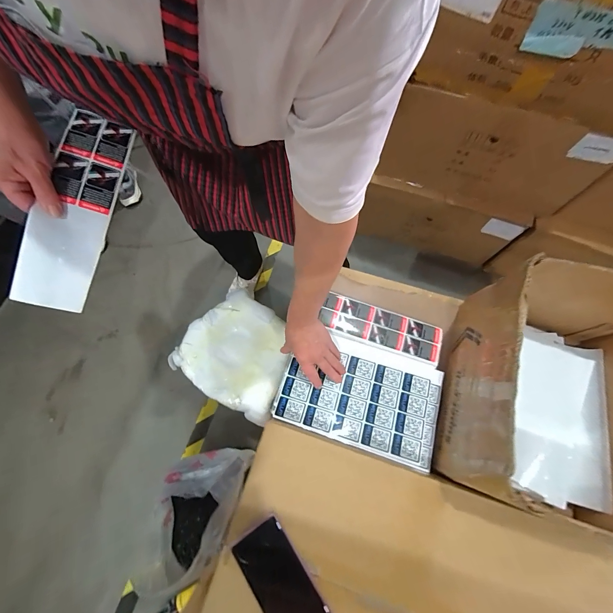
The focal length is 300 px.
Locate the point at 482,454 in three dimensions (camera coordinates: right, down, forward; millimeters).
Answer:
(236, 198, 395)

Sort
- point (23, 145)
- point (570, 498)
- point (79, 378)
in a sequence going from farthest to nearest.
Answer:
point (79, 378) → point (570, 498) → point (23, 145)

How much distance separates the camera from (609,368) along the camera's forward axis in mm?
526

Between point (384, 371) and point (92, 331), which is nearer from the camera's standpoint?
point (384, 371)

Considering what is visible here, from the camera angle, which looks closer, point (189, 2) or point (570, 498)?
point (189, 2)

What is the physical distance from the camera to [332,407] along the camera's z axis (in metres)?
0.541

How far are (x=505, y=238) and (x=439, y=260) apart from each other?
0.752 feet

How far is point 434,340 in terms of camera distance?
0.587 metres

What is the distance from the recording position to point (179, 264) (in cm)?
113.2

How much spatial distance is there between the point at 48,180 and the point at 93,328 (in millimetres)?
910

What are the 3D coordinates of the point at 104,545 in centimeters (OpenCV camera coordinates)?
(-59.4, 70.5, 87.0)

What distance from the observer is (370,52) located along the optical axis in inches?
6.78

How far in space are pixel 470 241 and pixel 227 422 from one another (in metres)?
1.034

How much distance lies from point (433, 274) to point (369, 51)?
1046mm

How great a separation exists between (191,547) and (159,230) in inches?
40.47

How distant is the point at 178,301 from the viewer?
1.109 meters

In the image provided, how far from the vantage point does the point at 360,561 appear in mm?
403

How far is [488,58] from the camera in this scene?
56.5cm

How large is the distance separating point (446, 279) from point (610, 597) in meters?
0.874

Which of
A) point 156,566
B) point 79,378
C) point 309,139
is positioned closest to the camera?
point 309,139

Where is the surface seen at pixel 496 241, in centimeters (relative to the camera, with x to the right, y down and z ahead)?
(63.2, -21.7, 98.5)

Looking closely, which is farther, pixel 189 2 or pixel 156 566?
pixel 156 566

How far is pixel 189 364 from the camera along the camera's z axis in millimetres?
744
